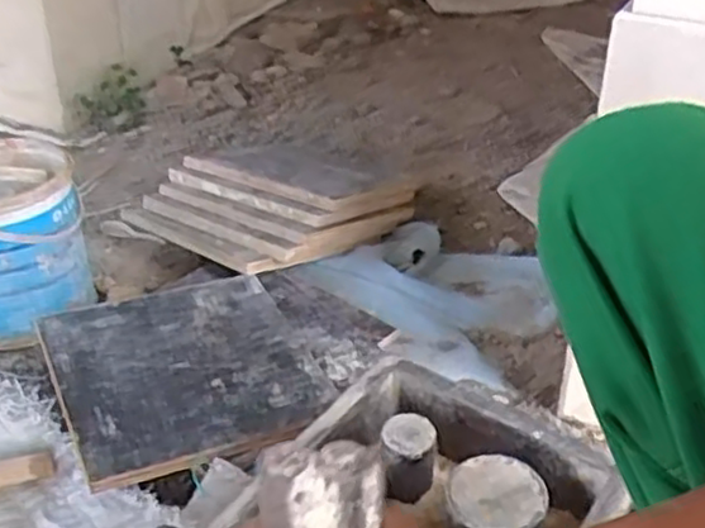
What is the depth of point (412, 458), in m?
0.672
